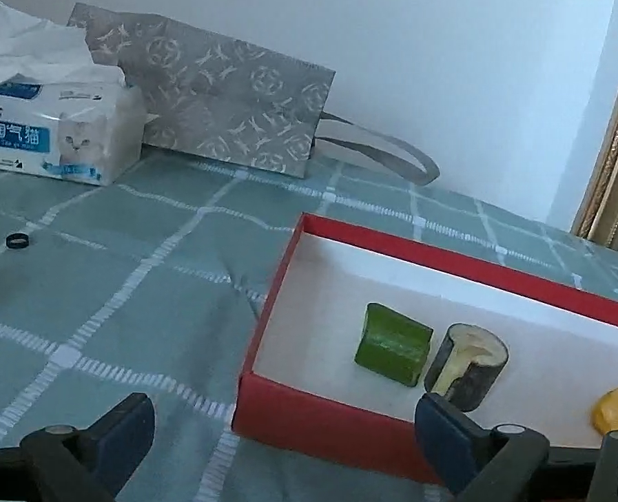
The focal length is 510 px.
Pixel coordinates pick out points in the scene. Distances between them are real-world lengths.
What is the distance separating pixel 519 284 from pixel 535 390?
102 mm

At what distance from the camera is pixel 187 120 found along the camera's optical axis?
1.663 feet

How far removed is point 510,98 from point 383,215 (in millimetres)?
418

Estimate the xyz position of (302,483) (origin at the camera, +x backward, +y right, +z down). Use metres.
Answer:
(-0.194, -0.002, 0.094)

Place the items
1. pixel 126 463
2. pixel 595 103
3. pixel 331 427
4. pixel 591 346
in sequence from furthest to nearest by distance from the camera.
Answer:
pixel 595 103 > pixel 591 346 > pixel 331 427 > pixel 126 463

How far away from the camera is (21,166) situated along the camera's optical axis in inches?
15.64

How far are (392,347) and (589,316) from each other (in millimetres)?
217

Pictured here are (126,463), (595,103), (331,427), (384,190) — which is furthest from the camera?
(595,103)

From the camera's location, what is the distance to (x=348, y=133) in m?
0.63

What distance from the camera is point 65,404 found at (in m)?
0.20

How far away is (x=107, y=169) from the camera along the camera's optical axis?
40.5 centimetres

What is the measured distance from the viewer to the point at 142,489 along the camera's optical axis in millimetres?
171

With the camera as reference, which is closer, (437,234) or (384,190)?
(437,234)

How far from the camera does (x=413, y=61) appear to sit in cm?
76.1

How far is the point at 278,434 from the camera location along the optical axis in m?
0.20

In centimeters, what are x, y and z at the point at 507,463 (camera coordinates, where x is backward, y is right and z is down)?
(-8.2, 3.6, 3.8)

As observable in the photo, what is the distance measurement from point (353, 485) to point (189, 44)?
1.477ft

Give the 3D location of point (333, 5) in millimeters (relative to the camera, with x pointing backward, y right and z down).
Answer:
(-742, 41, -383)

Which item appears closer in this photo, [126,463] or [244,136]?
[126,463]

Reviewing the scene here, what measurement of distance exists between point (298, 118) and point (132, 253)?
0.866 ft

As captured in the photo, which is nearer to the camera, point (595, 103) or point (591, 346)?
point (591, 346)

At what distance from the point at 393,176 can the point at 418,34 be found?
27.0 centimetres

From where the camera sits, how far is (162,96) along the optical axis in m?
0.50
